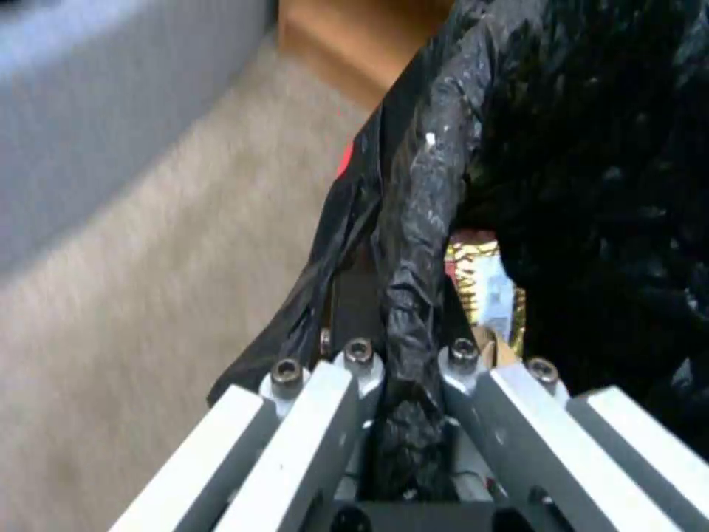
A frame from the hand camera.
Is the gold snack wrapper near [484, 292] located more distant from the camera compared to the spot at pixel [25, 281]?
no
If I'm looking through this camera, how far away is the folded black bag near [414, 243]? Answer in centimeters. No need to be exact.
10 cm
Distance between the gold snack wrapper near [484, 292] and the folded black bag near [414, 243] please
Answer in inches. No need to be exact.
6 in
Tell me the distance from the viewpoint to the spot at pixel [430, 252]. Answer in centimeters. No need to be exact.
10 cm
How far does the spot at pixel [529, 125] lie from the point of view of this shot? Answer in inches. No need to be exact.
7 in
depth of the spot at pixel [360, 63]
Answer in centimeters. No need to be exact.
70 cm
